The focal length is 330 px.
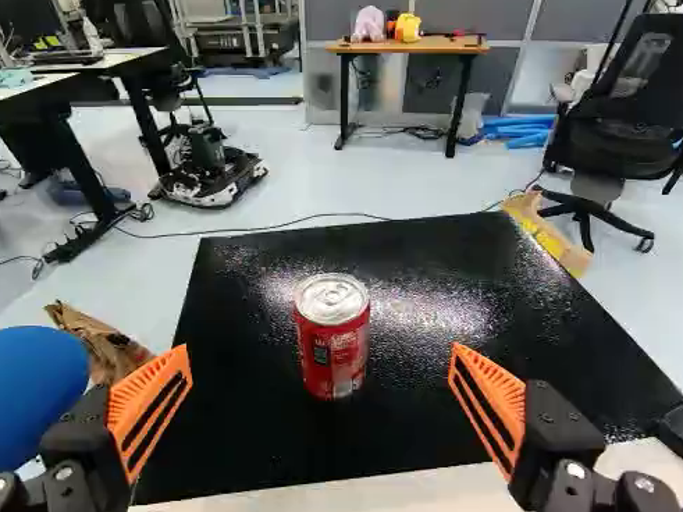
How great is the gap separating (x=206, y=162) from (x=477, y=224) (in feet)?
6.439

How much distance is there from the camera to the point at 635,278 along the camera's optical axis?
1.633 m

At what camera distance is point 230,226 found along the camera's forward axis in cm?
193.8

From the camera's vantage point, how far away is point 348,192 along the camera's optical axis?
7.333 feet

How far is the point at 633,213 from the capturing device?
2.074 metres

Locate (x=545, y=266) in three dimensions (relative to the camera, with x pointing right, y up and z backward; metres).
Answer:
(0.253, -0.014, -0.433)

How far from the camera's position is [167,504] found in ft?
0.714

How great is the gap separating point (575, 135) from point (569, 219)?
1.777ft

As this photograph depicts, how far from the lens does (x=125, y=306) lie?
4.707ft

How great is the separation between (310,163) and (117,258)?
1490 millimetres

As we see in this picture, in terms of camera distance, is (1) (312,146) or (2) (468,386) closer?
(2) (468,386)

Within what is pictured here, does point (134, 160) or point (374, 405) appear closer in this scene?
point (374, 405)

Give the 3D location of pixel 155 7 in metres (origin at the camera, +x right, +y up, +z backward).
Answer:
(-1.096, 1.456, -1.962)

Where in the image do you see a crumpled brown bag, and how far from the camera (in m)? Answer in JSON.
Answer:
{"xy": [98, 341], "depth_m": 0.927}

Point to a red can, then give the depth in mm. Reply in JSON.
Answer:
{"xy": [334, 344], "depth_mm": 239}

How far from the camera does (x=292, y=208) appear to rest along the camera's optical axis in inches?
82.58

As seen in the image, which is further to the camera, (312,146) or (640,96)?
(312,146)

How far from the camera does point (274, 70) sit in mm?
4846

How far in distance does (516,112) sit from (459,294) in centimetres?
314.0
